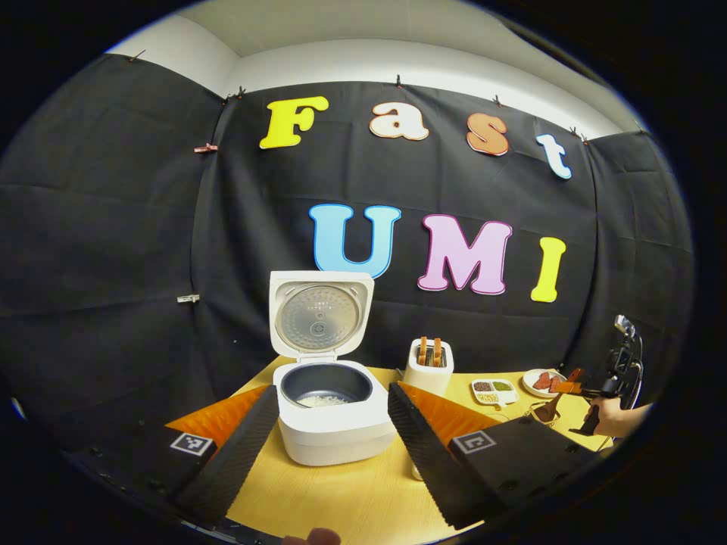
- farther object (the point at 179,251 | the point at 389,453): The point at 179,251
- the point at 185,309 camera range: 79 cm
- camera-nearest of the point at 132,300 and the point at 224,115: The point at 132,300
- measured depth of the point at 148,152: 50 cm
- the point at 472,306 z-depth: 84 cm
